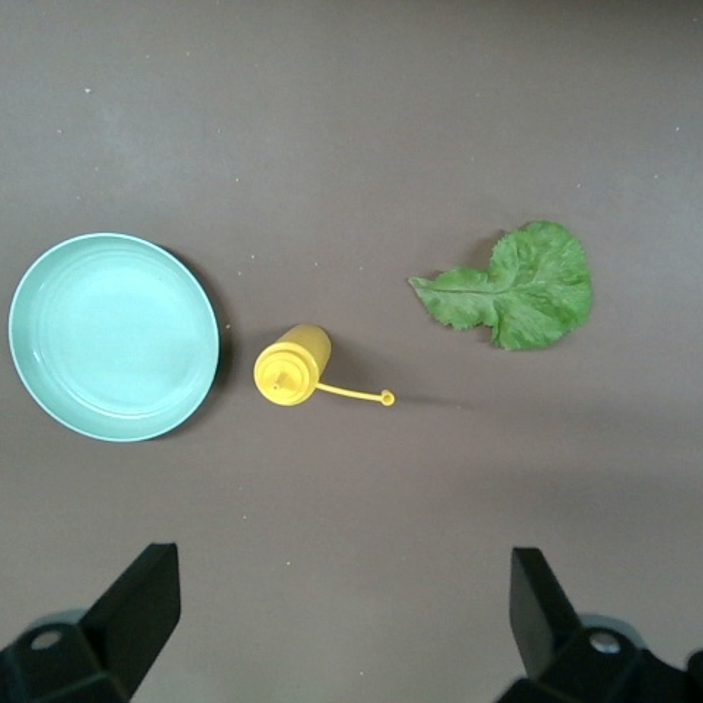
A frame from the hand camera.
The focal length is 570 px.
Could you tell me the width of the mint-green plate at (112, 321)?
About 0.197 metres across.
